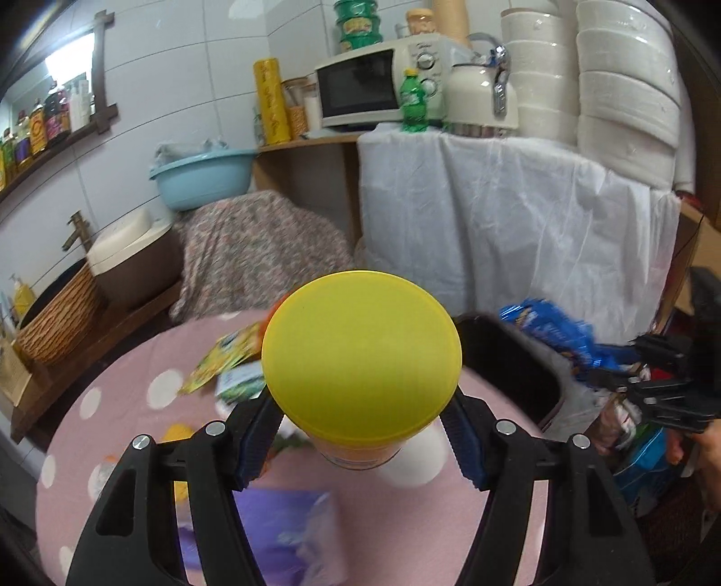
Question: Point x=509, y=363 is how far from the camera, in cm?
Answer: 54.9 cm

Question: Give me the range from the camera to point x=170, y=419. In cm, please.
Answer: 26.7 cm

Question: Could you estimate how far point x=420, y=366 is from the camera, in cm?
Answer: 8.2 cm

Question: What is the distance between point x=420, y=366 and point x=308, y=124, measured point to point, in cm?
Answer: 100.3 cm

